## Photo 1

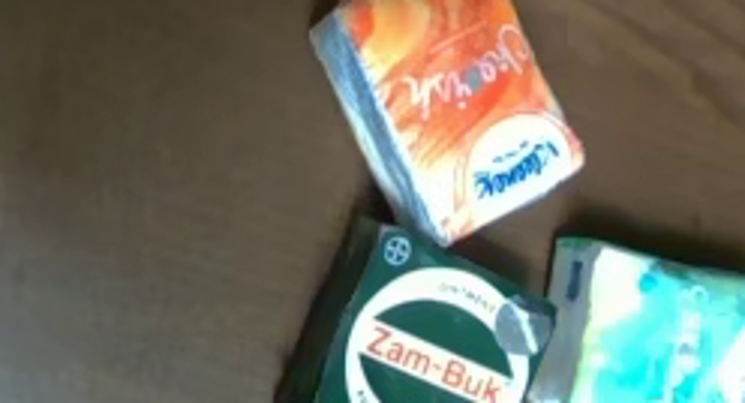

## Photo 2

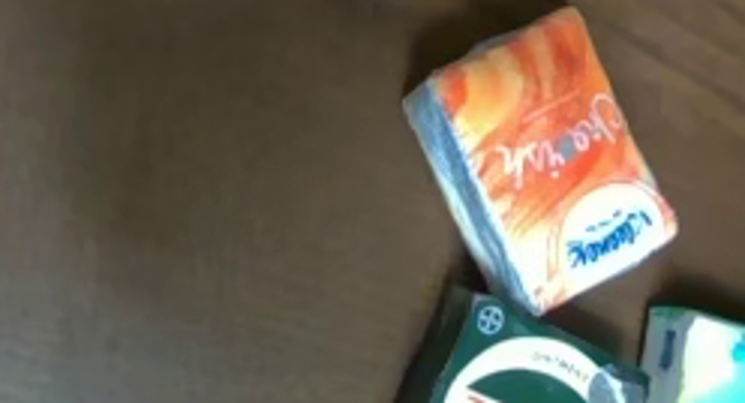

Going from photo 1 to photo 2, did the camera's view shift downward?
no
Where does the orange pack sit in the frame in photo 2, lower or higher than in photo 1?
lower
